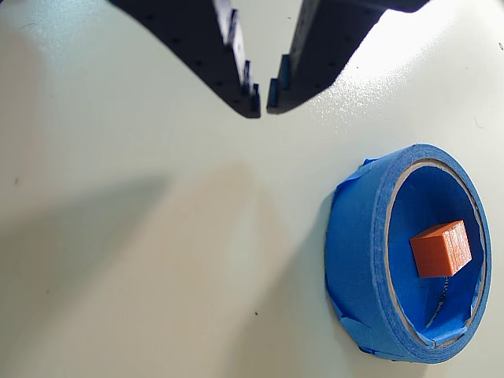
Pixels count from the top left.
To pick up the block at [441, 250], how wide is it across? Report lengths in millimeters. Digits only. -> 15
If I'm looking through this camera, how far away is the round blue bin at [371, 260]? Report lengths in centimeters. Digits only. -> 15.8
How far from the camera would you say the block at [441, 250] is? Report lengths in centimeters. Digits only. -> 17.9
